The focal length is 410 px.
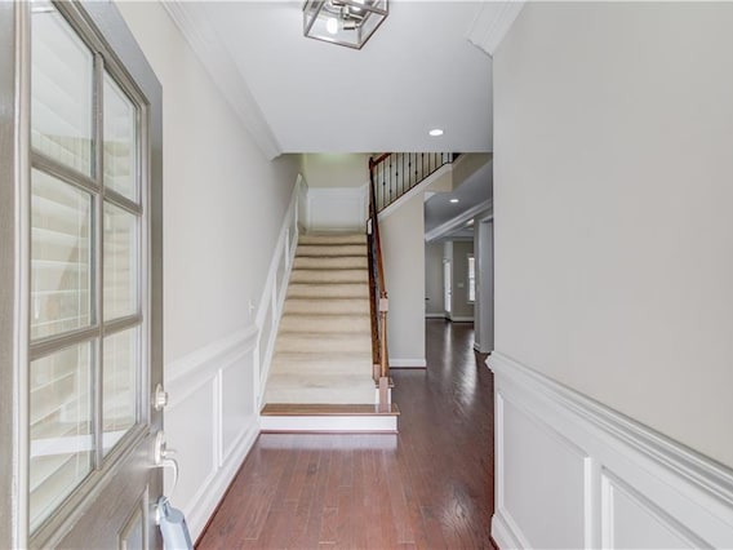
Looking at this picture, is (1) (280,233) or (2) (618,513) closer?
(2) (618,513)

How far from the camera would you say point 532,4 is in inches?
61.7

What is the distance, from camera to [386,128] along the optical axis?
3.14 m

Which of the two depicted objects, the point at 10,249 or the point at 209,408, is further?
the point at 209,408

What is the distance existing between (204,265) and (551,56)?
5.86 ft

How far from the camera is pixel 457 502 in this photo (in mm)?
2410

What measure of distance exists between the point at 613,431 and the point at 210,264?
1945 mm

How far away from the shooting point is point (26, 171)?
1.79ft

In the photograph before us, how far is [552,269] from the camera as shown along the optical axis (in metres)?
1.43

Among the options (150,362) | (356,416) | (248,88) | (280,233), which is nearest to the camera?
(150,362)

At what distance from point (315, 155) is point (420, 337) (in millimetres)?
3698

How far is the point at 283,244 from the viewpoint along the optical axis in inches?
188

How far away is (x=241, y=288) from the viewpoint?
294cm

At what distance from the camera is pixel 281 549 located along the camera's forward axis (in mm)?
1979

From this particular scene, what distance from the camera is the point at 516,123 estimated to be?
173 centimetres

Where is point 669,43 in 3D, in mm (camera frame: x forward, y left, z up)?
(902, -646, 496)

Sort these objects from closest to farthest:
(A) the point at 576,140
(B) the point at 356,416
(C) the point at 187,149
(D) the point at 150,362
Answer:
(D) the point at 150,362
(A) the point at 576,140
(C) the point at 187,149
(B) the point at 356,416

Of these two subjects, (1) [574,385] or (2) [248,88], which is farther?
(2) [248,88]

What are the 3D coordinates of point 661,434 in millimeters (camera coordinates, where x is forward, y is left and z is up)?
(917, -641, -347)

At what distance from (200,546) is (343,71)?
258 centimetres

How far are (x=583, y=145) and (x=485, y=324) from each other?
607cm

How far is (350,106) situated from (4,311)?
2549 mm

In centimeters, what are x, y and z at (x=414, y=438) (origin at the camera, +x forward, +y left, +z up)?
(339, -39, -135)
